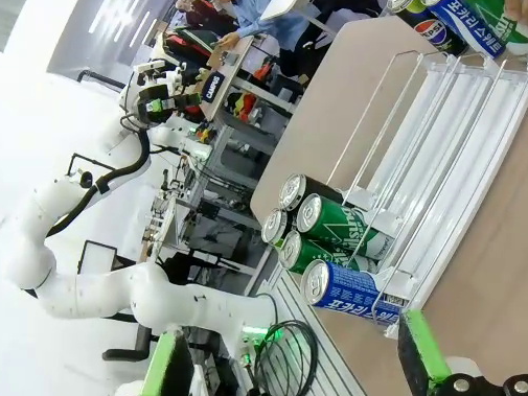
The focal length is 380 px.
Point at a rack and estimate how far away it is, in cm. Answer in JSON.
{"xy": [422, 195], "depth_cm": 50.8}
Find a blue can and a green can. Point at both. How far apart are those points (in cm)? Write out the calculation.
Blue can: pixel (333, 286), depth ≈ 39.6 cm
Green can: pixel (327, 222), depth ≈ 45.9 cm
Offset in the image plane ≈ 6.9 cm
Depth offset = 45.9 - 39.6 = 6.3 cm
Total distance = √(offset in the image plane² + depth offset²) = √(6.9² + 6.3²) = 9.3 cm
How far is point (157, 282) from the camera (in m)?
0.853
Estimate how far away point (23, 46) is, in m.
2.788
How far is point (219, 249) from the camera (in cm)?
348.8
